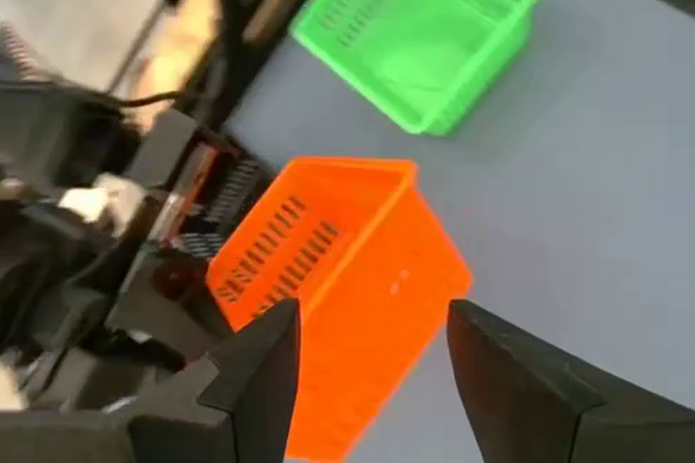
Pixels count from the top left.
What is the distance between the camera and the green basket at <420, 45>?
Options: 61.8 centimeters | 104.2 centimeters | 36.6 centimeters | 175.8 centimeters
36.6 centimeters
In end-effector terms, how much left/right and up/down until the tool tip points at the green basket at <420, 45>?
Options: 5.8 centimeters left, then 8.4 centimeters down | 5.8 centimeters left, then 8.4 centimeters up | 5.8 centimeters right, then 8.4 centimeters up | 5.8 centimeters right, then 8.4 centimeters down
5.8 centimeters right, then 8.4 centimeters up
